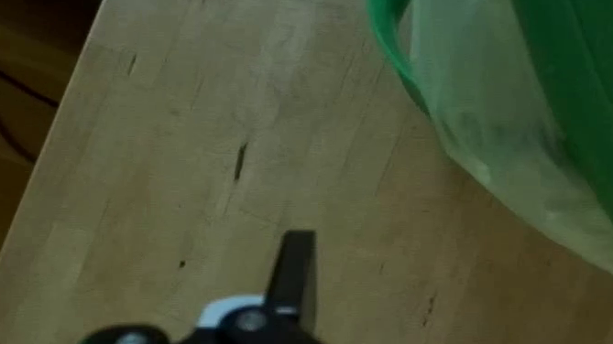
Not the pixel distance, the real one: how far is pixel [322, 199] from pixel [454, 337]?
4.4 in.

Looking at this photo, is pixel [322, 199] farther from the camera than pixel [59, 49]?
Nope.

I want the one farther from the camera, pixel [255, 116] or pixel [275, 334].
Pixel [255, 116].

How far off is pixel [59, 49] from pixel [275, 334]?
50.3 in.

